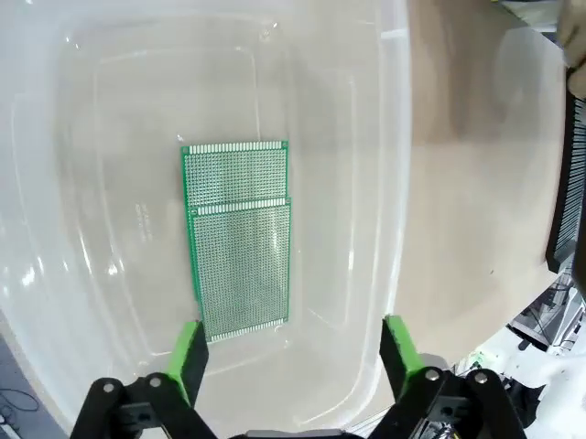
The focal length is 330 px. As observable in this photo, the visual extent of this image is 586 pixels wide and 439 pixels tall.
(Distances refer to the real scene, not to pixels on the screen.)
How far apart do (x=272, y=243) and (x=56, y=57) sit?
21.5cm

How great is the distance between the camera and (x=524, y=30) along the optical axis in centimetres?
35.5

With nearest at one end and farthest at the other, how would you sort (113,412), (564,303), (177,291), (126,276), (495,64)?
(113,412)
(126,276)
(177,291)
(495,64)
(564,303)

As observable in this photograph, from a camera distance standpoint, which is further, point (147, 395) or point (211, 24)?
point (211, 24)

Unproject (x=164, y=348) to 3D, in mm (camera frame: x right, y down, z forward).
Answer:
(-110, 107, 252)

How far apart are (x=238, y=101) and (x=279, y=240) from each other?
4.49 inches

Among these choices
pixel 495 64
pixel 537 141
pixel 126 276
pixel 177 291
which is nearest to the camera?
pixel 126 276

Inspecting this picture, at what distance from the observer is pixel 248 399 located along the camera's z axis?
1.018 ft

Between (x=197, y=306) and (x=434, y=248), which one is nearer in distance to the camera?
(x=197, y=306)

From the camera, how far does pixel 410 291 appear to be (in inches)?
14.81

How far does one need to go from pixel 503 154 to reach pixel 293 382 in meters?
0.406

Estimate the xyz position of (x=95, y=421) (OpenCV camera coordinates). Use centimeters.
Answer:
(-6.0, 6.0, 7.4)

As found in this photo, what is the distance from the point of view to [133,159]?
0.199 meters

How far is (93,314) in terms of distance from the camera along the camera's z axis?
0.215m

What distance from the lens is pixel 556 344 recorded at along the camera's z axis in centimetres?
148.2

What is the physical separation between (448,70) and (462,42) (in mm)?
49

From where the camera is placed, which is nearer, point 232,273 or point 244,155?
point 244,155

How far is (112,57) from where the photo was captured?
0.171m

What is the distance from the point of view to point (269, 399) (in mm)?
324

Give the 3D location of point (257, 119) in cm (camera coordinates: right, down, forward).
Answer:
(-2.6, -7.5, 23.0)

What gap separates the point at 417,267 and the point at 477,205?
0.417 ft

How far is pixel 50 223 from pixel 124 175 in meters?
0.065

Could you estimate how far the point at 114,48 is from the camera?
0.555 feet
